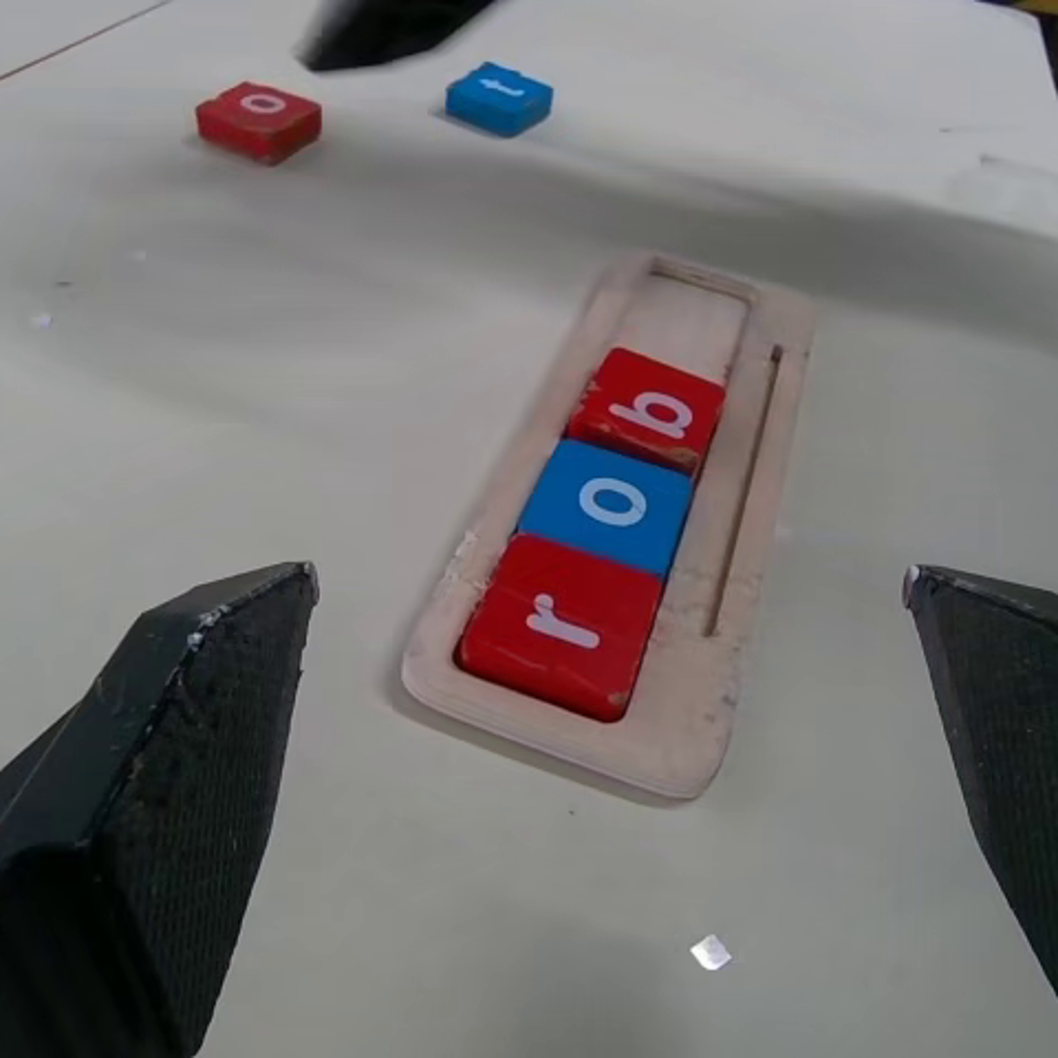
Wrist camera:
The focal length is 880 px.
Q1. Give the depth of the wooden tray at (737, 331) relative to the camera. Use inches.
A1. Depth: 9.7 in.

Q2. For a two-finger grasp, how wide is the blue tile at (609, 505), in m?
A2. Around 0.031 m, I'd say.

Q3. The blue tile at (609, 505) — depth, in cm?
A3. Maybe 18.4 cm.

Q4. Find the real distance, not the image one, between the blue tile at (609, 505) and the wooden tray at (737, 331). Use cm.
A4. Looks like 9.2 cm.

